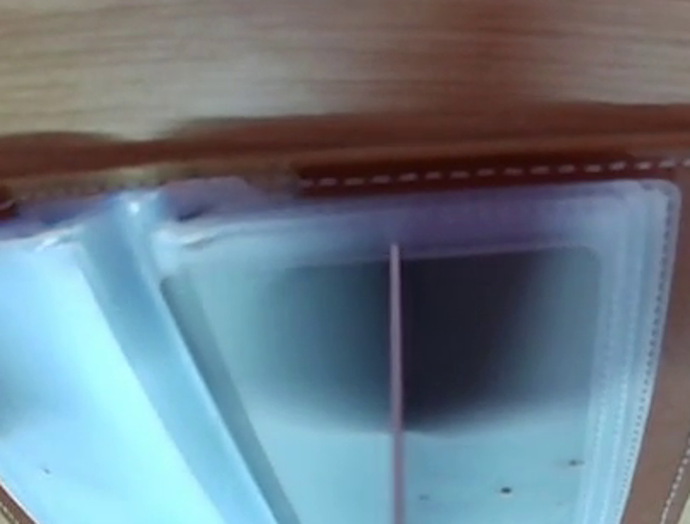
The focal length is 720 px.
Looking through the camera, the spot at x=668, y=16 is about 6.7 cm away.
In camera coordinates, the spot at x=475, y=459 has a depth of 10.5 cm.
The camera's distance to the card @ x=393, y=396 comes out to 9.5 cm.
The distance from the camera to the spot at x=608, y=99 is 7.5 cm.
The camera's distance to the spot at x=0, y=362 comes out to 11.0 cm.
The camera's distance to the spot at x=257, y=282 comes out to 9.0 cm.
Comparing the spot at x=666, y=511 and the spot at x=267, y=152, the more distant object is the spot at x=666, y=511.
